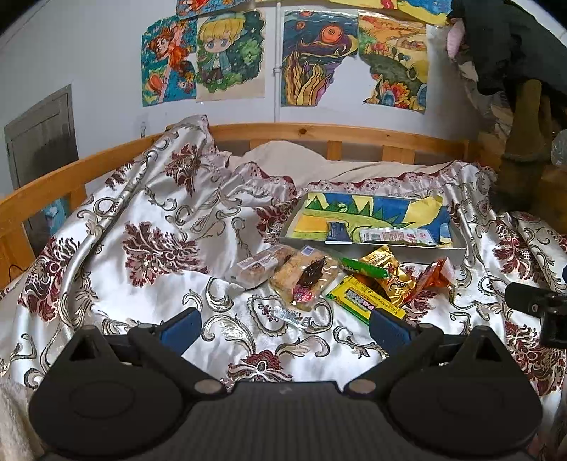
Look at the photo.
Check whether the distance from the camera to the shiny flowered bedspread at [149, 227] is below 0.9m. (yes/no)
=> yes
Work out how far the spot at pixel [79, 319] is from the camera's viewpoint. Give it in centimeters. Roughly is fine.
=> 21cm
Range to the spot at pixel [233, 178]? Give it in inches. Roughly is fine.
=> 26in
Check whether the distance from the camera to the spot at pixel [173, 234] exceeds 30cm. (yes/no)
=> yes
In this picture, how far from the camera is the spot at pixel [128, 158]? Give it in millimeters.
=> 568mm
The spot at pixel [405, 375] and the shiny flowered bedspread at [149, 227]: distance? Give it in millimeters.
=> 449mm
